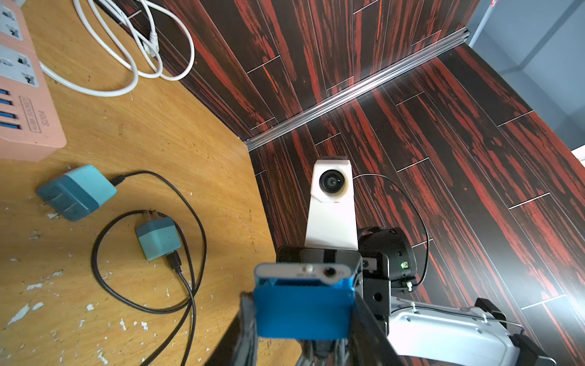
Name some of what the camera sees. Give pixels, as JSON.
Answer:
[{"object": "black cable", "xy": [204, 246]}]

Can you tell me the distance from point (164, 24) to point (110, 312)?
50.2cm

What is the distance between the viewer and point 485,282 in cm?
56.5

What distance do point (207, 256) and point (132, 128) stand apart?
23.8cm

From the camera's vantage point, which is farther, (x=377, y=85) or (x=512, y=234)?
(x=377, y=85)

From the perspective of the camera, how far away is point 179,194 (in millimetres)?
371

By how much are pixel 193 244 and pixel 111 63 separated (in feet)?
1.027

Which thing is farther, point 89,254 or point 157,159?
point 157,159

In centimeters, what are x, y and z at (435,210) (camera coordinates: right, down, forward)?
(42.7, 7.2, 64.5)

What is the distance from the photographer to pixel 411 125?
0.740 m

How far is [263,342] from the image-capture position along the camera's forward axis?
0.438 meters

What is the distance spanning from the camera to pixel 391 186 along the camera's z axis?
2.288ft

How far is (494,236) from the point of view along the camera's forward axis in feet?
1.933

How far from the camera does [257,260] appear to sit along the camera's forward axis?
558 millimetres

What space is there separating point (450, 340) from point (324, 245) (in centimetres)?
24.4

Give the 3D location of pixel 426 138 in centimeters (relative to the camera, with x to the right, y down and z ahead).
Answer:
(44.2, -15.5, 71.4)

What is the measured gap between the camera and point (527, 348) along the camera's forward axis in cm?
25.7

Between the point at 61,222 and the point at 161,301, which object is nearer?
the point at 61,222
